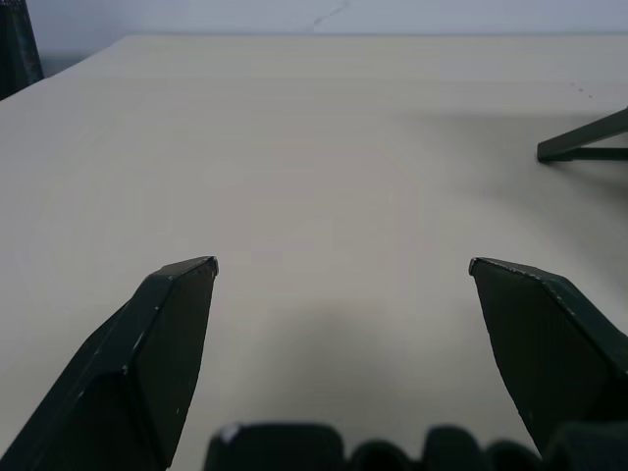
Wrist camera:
The spot at pixel (141,451) to the spot at pixel (552,334), how far?
A: 5.1 inches
B: 3.0 inches
C: 8.7 inches
D: 1.7 inches
-> B
I want to know how far the spot at pixel (599,397) is from the camera.
A: 1.6 inches
B: 1.1 inches
C: 2.4 inches
-> C
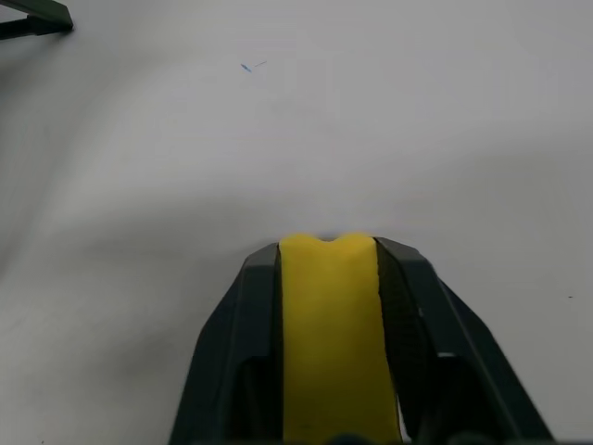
The spot at pixel (48,308) to the spot at pixel (64,215), how far?
A: 0.5 inches
B: 1.1 inches
-> B
I want to know how far the spot at pixel (384,418) is from the camera.
A: 6.4 inches
B: 1.4 inches
C: 3.0 inches
-> C
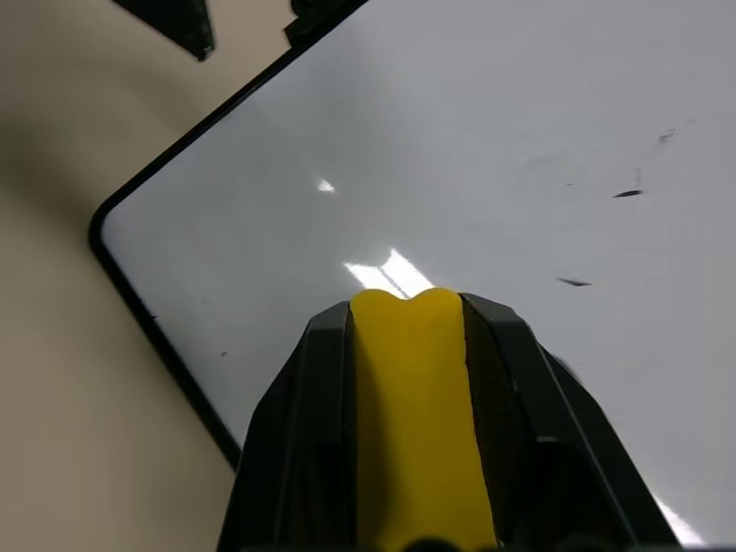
The spot at pixel (510,350) to the spot at pixel (384,442), how far?
A: 2.7 inches
B: 5.8 inches
C: 1.2 inches
-> C
I want to know how far the spot at pixel (510,350) is from the camera.
A: 2.9 inches
B: 5.4 inches
C: 10.2 inches
-> A
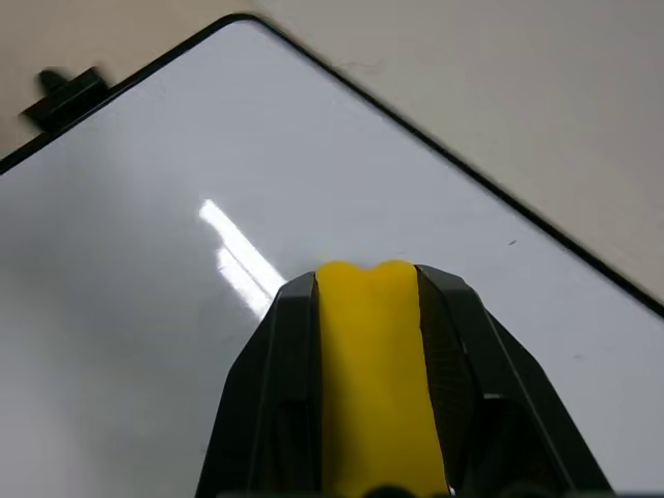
The spot at pixel (480,303) to the spot at pixel (244,307), how far?
A: 2.4 inches
B: 4.6 inches
-> A
I want to know how far the spot at pixel (94,80) is from the camera.
A: 7.6 inches
B: 2.4 inches
C: 3.5 inches
D: 5.2 inches
-> D
